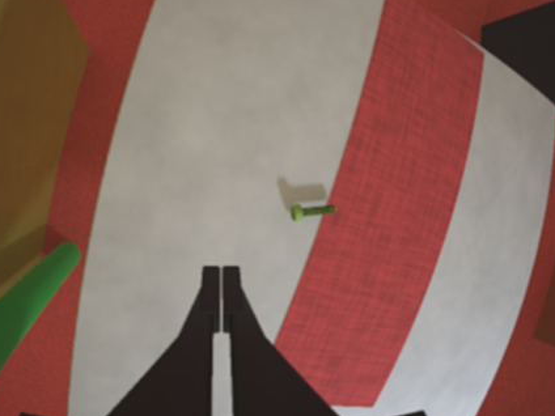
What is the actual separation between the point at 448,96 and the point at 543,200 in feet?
1.106

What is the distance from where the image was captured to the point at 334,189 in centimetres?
42.1

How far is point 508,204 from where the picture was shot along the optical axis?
541 millimetres

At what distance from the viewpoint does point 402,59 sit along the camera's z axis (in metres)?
0.435

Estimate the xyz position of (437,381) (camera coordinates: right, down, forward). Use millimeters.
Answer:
(282, 299, 538)

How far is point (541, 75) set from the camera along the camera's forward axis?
1.207 meters

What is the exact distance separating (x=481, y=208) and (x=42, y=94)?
957 mm

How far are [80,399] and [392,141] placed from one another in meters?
0.505

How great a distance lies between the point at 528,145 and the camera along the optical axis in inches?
21.60

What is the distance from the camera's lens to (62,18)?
2.208ft

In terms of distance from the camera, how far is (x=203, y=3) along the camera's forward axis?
0.347 meters

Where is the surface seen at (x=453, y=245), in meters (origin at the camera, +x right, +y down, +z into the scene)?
(0.266, 0.059, 0.502)

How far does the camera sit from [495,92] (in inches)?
19.89

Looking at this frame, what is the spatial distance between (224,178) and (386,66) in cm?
25.4

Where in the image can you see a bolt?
[309, 211]
